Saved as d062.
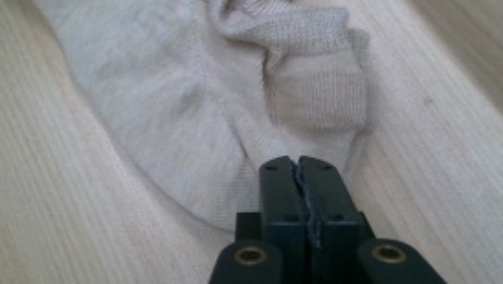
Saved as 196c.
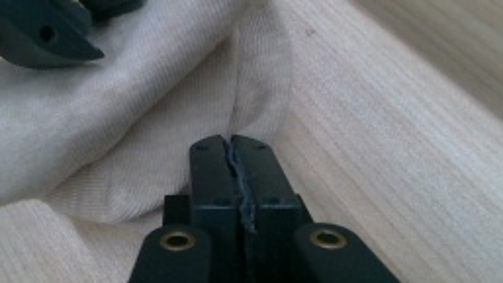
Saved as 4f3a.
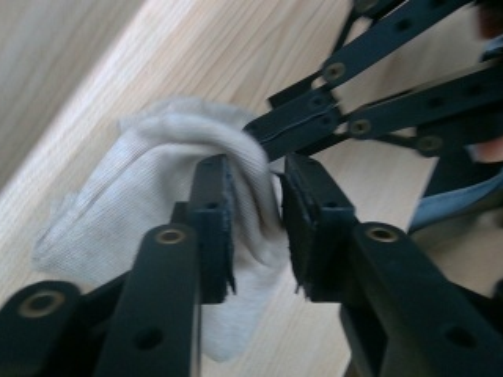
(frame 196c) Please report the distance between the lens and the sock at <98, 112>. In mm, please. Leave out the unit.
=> 79
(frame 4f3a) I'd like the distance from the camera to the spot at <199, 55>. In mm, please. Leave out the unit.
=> 152
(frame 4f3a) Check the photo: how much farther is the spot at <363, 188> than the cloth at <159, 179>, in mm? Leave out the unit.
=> 78
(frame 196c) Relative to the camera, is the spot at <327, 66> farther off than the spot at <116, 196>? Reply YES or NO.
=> YES.
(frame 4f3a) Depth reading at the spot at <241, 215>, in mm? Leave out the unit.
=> 113
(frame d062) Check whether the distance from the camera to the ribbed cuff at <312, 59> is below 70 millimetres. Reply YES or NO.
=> NO.
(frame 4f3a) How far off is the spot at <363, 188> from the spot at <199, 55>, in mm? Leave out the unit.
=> 109
